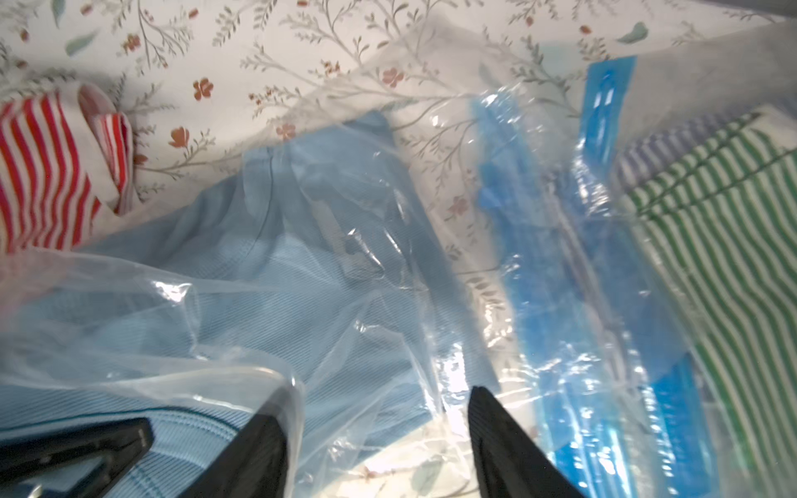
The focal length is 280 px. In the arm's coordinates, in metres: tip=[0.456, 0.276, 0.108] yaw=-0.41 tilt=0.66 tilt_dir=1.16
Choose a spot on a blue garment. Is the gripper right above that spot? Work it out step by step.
Blue garment: pixel (316, 227)
Going straight down, the gripper lands at: (388, 356)
Offset right in the image ≈ -0.052 m
Offset up in the image ≈ 0.082 m
Image right, in the arm's axes = (cos(yaw), sin(yaw)) = (cos(-0.41), sin(-0.41)) = (0.917, -0.399)
Image up, in the arm's axes = (-sin(yaw), cos(yaw)) = (0.399, 0.917)
Move = offset right · image right + offset up · image up = -0.052 · (0.917, -0.399) + 0.082 · (0.399, 0.917) = (-0.015, 0.096) m
New position = tip + move = (0.456, 0.276) + (-0.015, 0.096) = (0.441, 0.372) m
Distance to move = √((-0.015)² + 0.096²) = 0.097 m
Lined up (within 0.02 m)? 0.097 ≥ 0.02, so no
